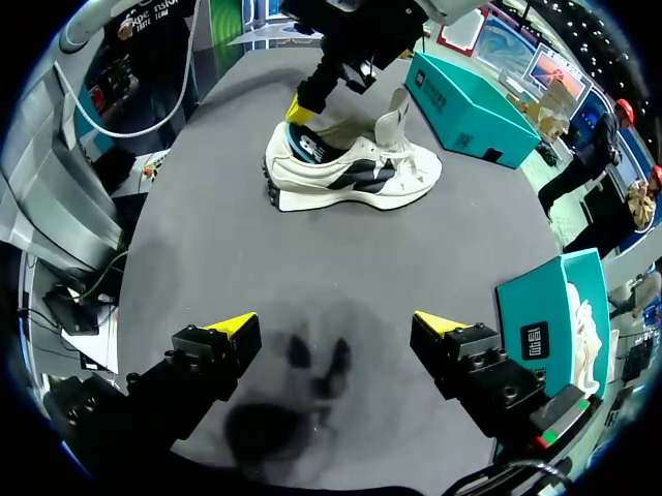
What is the true 3D distance from the point at [389, 122] to the point at [512, 145]? -> 44.0 centimeters.
What is the true 3D distance from the point at [242, 141] to the point at [491, 245]? -> 52.0 centimeters.
What is the true 3D distance from the point at [330, 171] to the point at [260, 237]? -> 13.2 centimeters.
